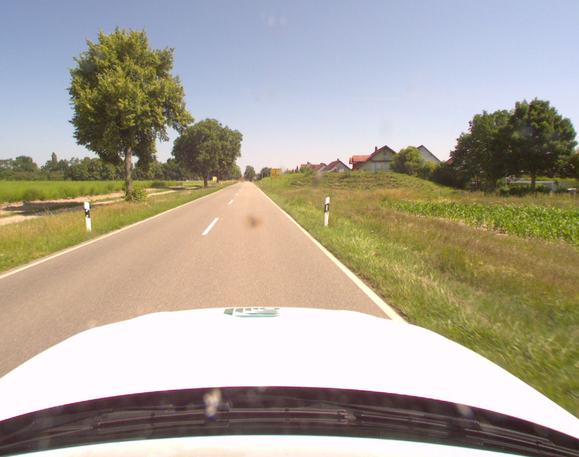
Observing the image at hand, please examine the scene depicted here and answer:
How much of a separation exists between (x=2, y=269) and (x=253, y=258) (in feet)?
14.8

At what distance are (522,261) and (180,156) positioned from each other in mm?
55229

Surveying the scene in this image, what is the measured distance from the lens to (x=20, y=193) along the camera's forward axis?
22547 millimetres

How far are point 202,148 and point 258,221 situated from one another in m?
43.8

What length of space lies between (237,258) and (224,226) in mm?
4350

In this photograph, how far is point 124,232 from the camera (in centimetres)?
1003

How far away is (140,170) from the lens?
76.1ft

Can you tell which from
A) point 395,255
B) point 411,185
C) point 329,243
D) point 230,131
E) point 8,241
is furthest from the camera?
point 230,131

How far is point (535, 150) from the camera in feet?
129

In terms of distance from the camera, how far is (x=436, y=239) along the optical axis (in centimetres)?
876

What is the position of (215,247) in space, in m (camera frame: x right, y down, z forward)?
(-1.68, 0.41, 7.66)

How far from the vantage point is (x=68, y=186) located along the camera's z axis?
2824 centimetres

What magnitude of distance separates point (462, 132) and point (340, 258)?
54.8 metres

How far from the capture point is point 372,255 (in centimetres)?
651

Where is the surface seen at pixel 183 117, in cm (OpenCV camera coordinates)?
(-682, -694, 2064)

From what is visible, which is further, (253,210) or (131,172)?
(131,172)

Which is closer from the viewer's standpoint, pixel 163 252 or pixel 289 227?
pixel 163 252

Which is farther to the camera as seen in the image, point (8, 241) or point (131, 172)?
point (131, 172)

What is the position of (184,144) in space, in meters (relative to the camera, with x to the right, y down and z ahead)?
(-17.52, -13.60, 53.71)

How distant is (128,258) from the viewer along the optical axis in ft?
21.6

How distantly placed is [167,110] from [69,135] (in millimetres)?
6888

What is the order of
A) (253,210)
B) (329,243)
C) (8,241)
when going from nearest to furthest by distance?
(329,243) → (8,241) → (253,210)

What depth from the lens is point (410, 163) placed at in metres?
55.2
